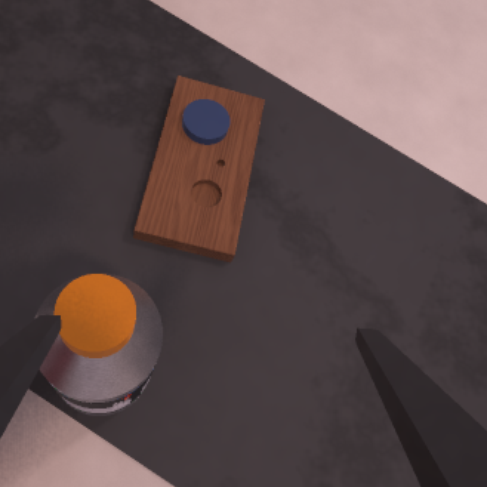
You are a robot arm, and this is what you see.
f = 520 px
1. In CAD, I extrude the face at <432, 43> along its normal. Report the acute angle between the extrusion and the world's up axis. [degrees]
0°
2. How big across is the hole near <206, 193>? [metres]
0.021 metres
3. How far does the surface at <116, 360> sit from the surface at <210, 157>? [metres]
0.184 metres
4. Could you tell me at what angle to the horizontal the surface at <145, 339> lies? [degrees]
57°
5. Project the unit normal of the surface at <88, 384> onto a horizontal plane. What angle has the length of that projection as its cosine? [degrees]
33°
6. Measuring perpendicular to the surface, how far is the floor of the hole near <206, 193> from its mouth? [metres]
0.006 metres
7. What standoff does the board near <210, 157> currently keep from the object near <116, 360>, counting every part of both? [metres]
0.055 metres
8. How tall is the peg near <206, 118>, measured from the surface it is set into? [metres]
0.007 metres
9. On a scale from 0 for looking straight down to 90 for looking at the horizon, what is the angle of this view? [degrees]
27°
